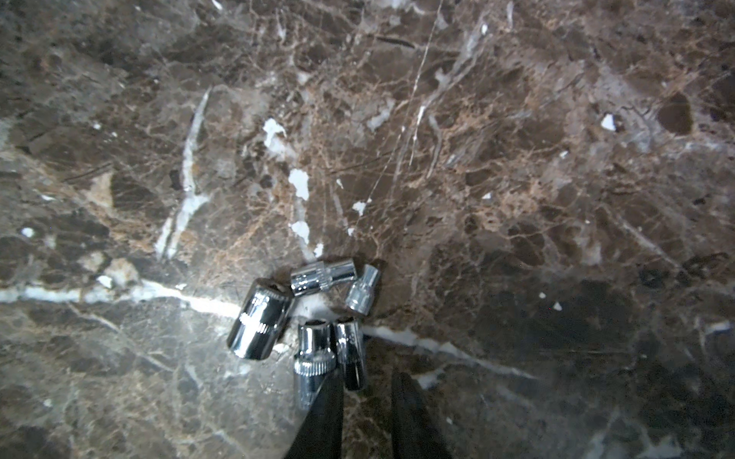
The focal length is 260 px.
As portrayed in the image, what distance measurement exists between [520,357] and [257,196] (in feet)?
0.434

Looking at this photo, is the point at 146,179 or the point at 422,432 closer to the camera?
the point at 422,432

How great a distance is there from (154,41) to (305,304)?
0.420 ft

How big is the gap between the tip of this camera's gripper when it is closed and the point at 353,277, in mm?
36

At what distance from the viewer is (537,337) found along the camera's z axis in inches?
4.43

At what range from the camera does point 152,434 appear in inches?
4.41

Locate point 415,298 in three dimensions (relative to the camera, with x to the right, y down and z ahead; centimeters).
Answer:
(2.3, 2.6, 11.3)

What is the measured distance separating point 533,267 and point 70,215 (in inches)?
8.04

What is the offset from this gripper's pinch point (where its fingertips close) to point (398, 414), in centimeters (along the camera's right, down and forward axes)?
(1.0, 0.1, -1.6)

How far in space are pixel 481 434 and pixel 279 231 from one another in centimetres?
12.0

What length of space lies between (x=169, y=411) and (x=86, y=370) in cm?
4.0

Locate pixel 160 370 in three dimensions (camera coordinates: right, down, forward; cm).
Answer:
(-8.8, 5.5, 11.3)

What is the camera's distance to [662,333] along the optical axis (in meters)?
0.113

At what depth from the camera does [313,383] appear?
98 millimetres

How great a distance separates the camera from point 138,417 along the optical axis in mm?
112

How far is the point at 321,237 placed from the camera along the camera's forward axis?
0.113 m

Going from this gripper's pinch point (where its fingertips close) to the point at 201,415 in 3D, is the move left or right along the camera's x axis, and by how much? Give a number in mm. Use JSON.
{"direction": "left", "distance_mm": 71}

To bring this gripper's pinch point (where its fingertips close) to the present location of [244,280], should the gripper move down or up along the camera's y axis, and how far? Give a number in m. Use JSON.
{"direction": "up", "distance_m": 0.032}

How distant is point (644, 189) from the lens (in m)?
0.114

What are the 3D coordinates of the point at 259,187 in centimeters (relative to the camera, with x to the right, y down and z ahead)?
(-4.6, -1.9, 11.4)

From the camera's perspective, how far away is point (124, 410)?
11.2cm

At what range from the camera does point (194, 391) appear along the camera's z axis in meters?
0.112

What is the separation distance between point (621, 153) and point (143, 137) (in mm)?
212

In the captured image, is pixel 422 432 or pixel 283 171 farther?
pixel 283 171
